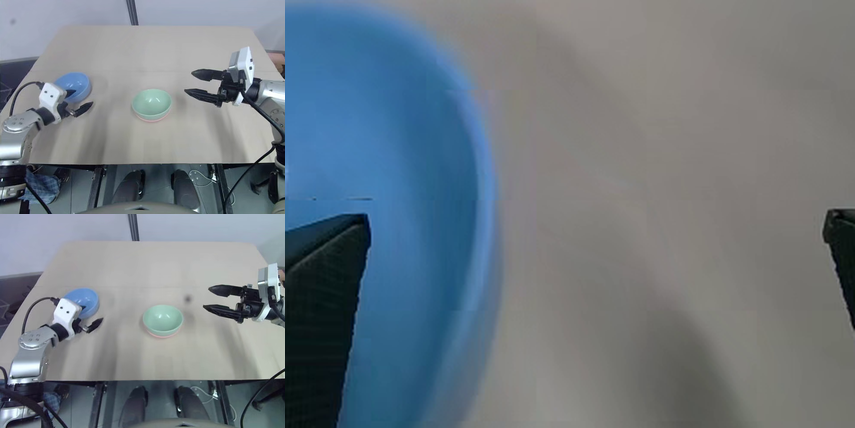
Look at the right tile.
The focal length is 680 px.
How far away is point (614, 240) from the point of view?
171 mm

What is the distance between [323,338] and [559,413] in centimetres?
7.8

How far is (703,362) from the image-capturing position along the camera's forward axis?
15.0cm

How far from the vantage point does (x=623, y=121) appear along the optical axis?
0.631 ft

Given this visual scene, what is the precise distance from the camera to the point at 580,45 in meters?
0.21

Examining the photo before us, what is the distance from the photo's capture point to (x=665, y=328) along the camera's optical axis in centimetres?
15.6

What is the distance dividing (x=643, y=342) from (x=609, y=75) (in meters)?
0.09

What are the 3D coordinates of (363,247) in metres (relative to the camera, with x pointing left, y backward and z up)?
(0.030, -0.099, -0.005)

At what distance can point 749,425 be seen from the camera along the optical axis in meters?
0.14

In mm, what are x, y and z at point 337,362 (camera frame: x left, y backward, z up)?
(30, -87, -19)

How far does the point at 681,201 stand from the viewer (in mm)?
174

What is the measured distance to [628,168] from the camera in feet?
0.60

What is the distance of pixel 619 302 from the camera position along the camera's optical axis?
0.16m

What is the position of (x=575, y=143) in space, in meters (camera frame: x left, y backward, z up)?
(-0.001, -0.190, 0.020)
